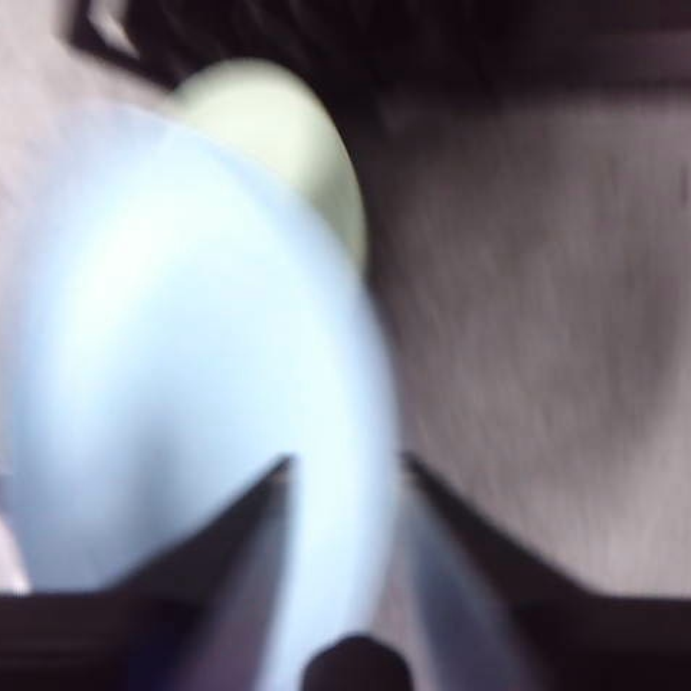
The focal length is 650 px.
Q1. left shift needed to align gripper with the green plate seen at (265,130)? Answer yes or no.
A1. Yes

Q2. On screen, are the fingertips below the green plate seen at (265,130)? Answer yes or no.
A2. Yes.

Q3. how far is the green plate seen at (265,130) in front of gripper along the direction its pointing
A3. The green plate seen at (265,130) is 8.6 in ahead.

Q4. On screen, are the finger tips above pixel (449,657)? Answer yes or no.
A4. Yes.

